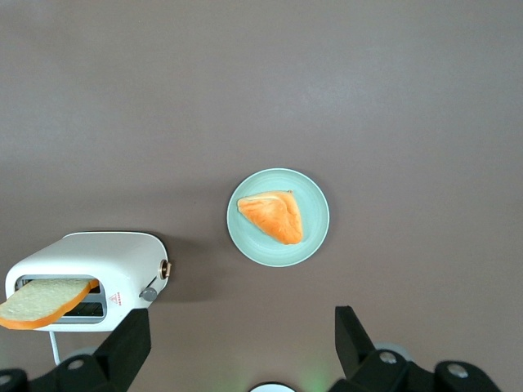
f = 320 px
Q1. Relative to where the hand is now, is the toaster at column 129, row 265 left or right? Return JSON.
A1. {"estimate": "left"}

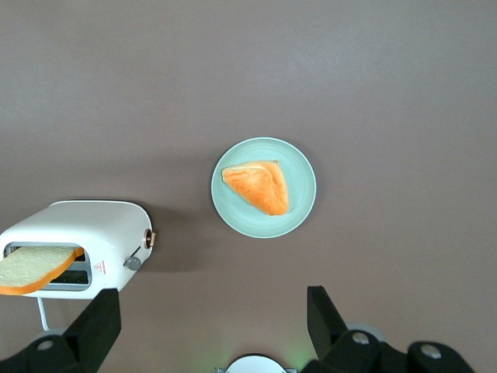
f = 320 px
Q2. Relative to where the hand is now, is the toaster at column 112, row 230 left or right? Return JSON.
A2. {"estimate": "left"}

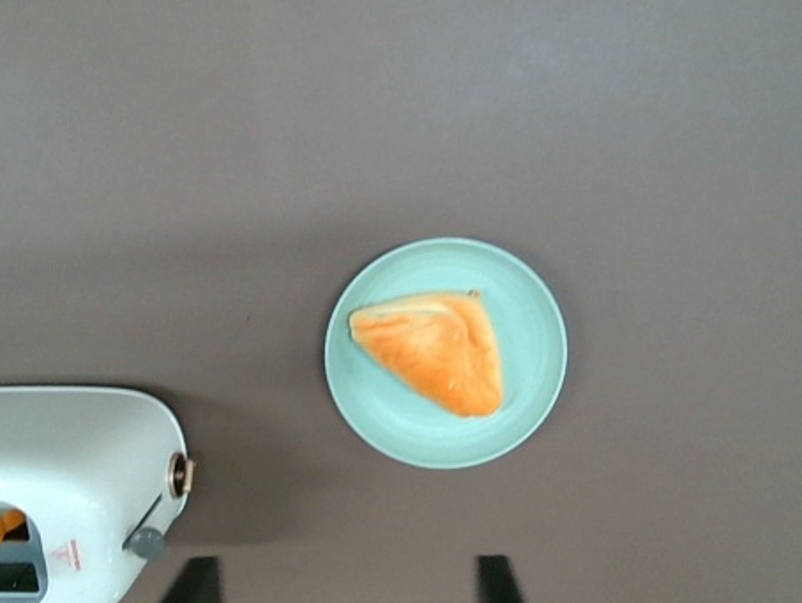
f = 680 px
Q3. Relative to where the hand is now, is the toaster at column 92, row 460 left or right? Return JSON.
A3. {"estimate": "left"}

